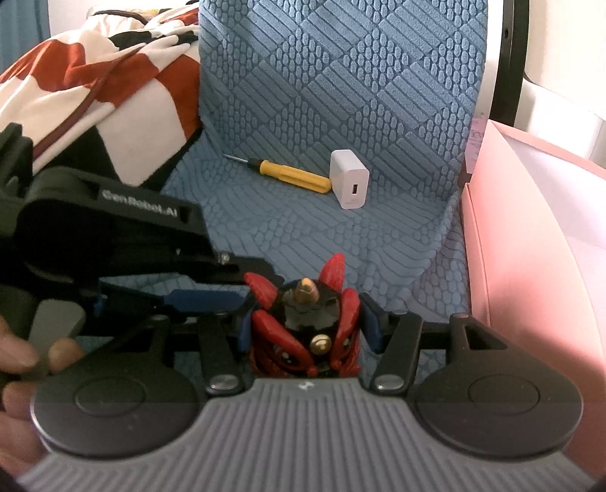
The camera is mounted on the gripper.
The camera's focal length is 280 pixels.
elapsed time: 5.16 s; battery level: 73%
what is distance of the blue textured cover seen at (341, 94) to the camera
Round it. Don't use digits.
twelve inches
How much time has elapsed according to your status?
5.16 seconds have elapsed.
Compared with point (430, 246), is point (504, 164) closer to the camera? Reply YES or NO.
YES
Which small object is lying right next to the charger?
A yellow screwdriver
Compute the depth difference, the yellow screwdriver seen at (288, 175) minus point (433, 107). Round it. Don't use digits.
three inches
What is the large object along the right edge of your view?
A pink open container
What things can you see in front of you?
A red and black object in the gripper, a screwdriver, a white charger, a blue textured cover, a pink container, a patterned cloth and a hand
